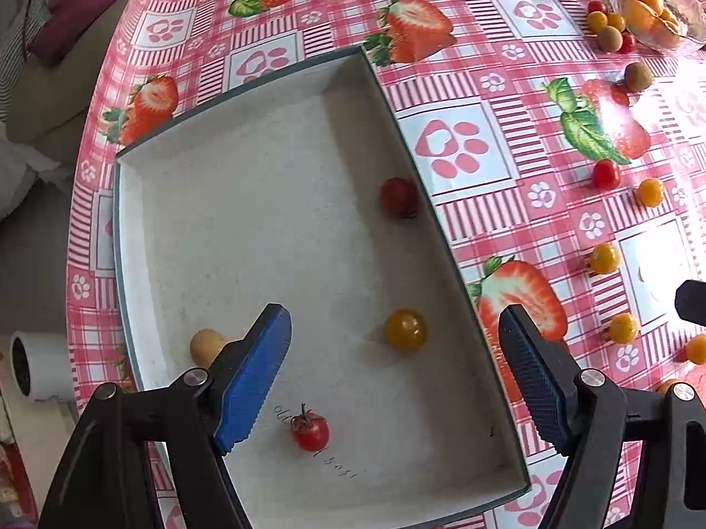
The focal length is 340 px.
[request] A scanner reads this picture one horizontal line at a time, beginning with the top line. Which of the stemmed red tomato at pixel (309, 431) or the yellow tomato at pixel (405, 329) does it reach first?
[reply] the yellow tomato
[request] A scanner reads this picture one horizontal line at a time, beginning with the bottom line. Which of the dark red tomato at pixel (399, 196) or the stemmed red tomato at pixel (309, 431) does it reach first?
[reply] the stemmed red tomato
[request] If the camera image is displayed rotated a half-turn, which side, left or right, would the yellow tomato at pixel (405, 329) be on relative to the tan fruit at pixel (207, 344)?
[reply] left
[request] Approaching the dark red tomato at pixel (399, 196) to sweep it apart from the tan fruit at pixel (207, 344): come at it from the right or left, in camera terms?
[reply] left
